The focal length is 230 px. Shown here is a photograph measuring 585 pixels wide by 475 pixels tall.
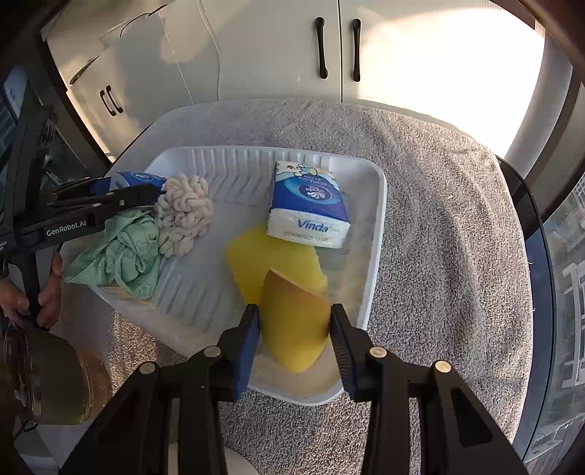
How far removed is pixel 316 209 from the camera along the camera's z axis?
0.140 m

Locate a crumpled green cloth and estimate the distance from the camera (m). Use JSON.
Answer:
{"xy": [121, 252], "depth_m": 0.145}

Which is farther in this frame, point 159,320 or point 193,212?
point 193,212

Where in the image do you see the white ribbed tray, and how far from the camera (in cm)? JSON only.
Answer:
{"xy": [377, 227], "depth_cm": 15.1}

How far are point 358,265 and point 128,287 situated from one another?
0.187 meters

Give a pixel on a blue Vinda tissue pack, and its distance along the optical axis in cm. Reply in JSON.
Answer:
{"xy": [309, 205], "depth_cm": 14.1}

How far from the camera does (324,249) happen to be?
0.181m

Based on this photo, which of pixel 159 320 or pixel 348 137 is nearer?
pixel 159 320

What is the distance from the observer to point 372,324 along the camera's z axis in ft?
0.491

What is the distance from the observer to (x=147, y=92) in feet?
1.395

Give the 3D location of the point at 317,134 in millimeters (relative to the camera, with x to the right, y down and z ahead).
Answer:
(32, -154, 260)

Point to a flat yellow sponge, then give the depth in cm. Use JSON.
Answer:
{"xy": [271, 259], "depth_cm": 15.0}

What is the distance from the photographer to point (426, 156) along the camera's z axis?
0.225 m

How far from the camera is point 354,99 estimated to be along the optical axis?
1.163ft

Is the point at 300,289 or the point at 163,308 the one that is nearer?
the point at 300,289

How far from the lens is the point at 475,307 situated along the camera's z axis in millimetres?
139

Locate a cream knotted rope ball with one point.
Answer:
[183, 216]

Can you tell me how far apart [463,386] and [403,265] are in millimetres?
128

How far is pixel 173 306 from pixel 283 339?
0.119 m

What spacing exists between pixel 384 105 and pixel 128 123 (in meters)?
0.836

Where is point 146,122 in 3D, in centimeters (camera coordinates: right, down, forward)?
(-49.8, -44.6, 54.1)

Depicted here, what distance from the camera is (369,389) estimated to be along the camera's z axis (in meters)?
0.062
